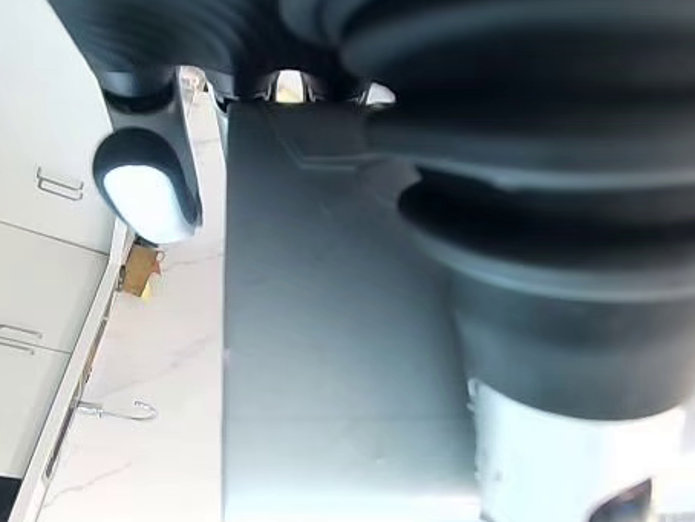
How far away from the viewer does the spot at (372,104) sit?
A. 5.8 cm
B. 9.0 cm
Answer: B
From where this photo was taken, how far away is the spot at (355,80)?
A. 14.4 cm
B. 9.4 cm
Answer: B
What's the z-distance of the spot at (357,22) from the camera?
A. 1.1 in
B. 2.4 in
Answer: B
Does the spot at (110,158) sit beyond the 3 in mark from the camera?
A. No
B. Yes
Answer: B
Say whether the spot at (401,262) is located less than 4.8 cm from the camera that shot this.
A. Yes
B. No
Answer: B
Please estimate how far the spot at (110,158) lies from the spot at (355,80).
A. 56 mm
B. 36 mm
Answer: A
